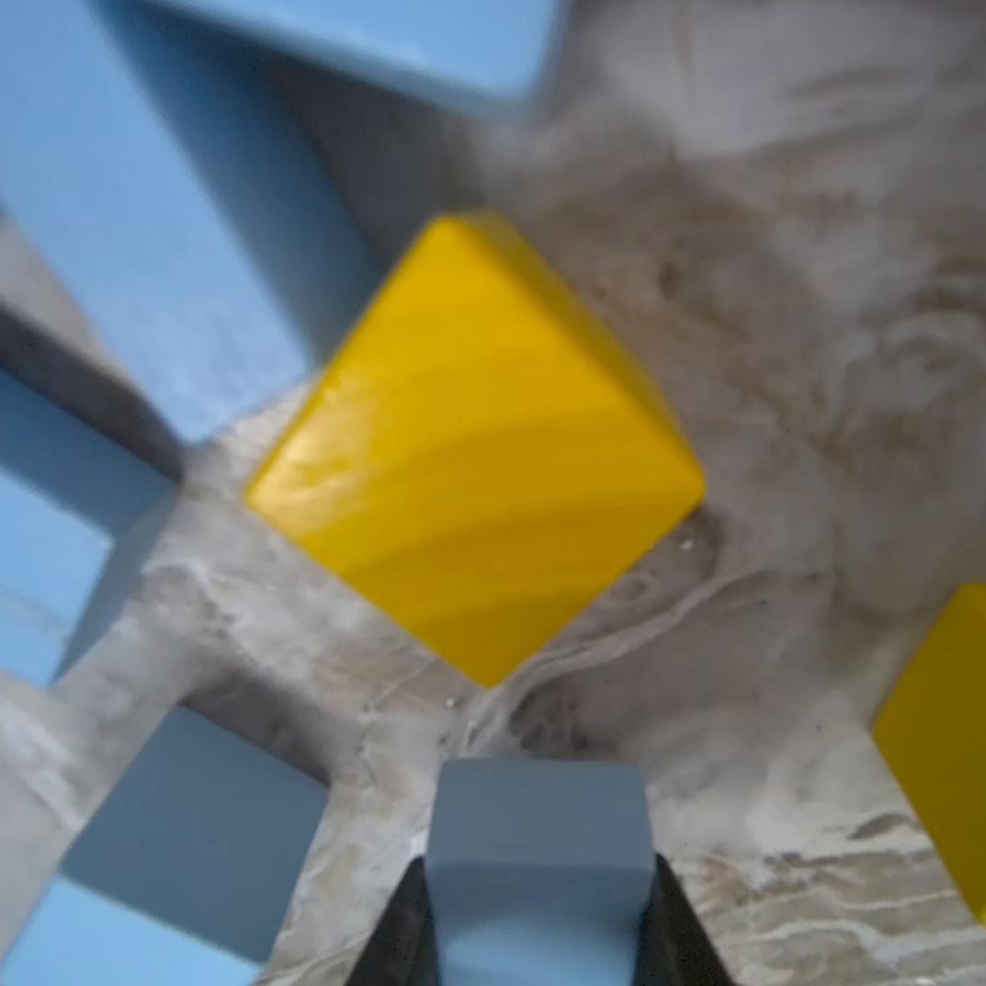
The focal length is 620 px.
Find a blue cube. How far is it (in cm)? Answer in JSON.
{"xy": [542, 851], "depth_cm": 7.8}
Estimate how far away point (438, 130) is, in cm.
6.6
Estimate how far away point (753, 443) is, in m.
0.08
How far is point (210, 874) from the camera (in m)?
0.09
